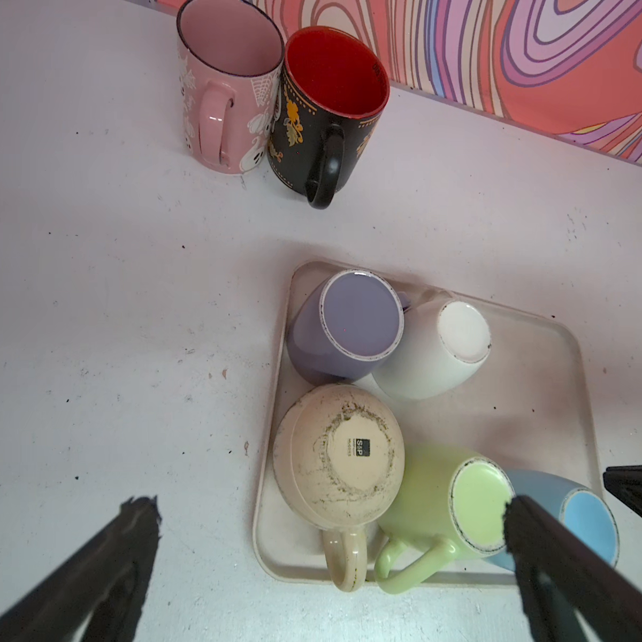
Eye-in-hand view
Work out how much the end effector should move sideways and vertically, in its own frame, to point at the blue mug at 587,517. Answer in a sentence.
Aligning the claw with the blue mug at 587,517 in gripper coordinates takes 196 millimeters right and 163 millimeters down.
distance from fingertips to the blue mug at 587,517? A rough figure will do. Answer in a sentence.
The distance from the fingertips to the blue mug at 587,517 is 280 millimeters.
